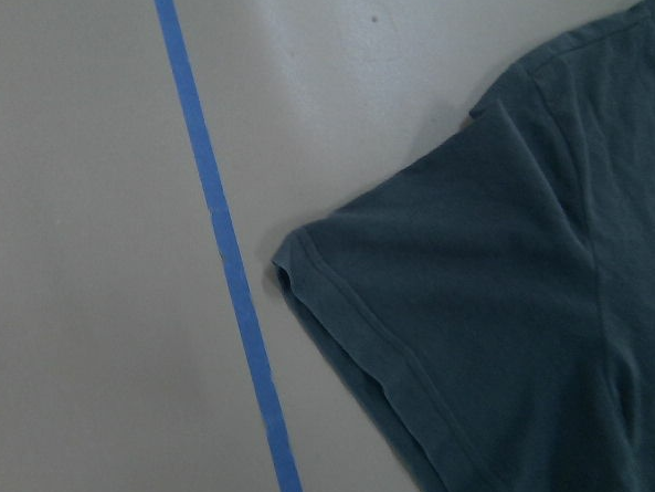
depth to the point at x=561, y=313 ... 11.5 inches
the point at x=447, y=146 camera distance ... 11.7 inches
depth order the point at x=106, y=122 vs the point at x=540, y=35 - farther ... the point at x=540, y=35
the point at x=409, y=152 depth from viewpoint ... 11.8 inches
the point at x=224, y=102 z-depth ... 11.0 inches
